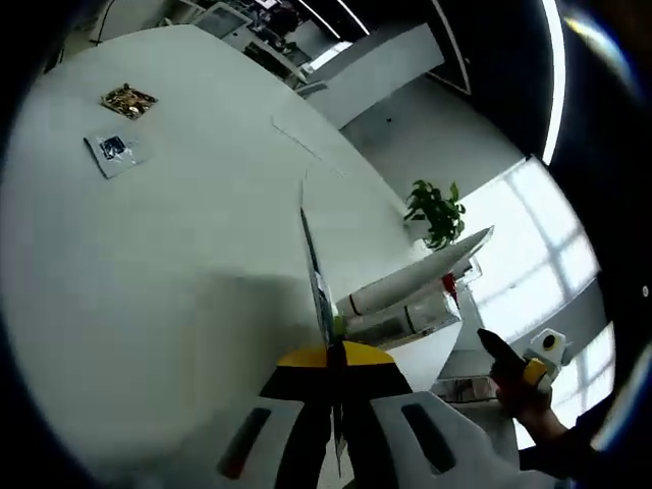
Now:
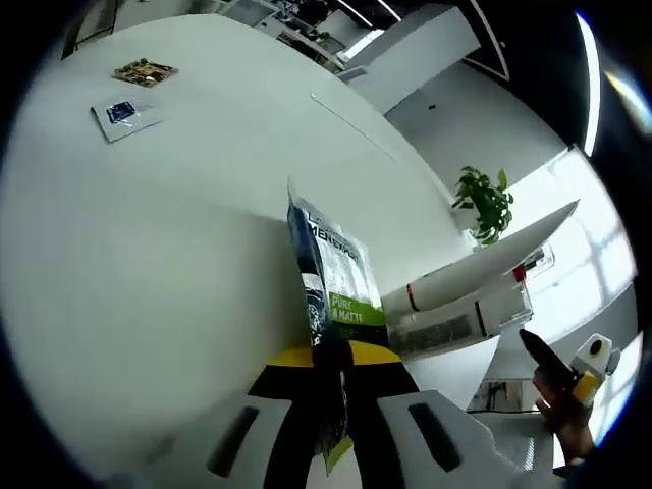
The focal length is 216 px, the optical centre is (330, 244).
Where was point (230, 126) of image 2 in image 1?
[205, 163]
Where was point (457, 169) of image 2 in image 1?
[410, 183]
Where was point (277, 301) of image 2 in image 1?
[251, 310]
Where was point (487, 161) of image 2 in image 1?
[442, 172]
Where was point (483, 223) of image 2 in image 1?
[435, 233]
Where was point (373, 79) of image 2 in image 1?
[333, 94]
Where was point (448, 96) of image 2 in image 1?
[407, 109]
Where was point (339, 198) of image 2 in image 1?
[294, 223]
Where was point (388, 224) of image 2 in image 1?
[337, 243]
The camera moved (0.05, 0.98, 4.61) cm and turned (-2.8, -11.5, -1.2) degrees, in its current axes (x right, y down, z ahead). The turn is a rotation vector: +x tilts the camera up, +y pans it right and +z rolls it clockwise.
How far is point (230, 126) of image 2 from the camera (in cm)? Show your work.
Match in image 1: (205, 163)
Lens distortion: too large to triangulate
Estimated depth ~ 16.1 cm
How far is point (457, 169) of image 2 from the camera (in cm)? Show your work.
Match in image 1: (410, 183)
Lens distortion: too large to triangulate
Estimated depth ~ 230.9 cm
